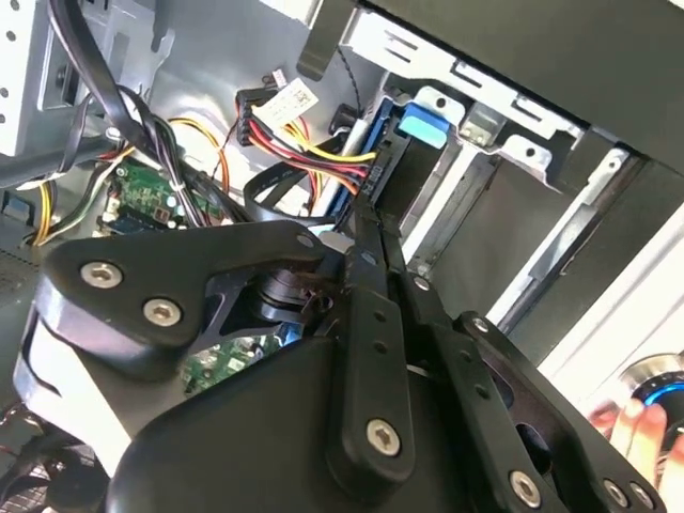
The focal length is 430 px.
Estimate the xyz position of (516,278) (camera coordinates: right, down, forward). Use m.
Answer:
(0.065, 0.009, 0.155)

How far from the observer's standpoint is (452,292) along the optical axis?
271 mm

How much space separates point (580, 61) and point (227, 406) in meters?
0.13

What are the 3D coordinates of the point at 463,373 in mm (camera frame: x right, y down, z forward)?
(25, 24, 86)

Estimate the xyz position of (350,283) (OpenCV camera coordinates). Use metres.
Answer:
(0.003, 0.007, 0.107)

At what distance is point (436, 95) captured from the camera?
0.461 ft

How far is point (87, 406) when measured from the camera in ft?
0.22

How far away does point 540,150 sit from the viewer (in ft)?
0.47

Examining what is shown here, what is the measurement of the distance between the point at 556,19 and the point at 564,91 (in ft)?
0.06

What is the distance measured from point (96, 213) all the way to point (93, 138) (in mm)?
86

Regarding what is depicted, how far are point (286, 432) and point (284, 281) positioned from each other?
5.2 cm

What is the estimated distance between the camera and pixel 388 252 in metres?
0.14

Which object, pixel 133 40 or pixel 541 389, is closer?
pixel 541 389

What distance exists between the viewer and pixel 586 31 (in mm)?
117

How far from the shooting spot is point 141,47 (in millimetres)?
234

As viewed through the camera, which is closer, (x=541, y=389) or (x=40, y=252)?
(x=541, y=389)

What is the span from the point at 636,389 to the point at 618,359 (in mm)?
27

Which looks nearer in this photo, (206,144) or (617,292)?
(206,144)

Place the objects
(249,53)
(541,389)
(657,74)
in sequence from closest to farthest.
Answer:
(541,389) < (657,74) < (249,53)

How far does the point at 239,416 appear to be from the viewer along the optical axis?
6.3 cm

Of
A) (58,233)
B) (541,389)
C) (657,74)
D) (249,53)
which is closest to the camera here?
(541,389)

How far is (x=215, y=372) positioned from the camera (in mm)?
380

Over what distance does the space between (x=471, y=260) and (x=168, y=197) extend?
0.714ft
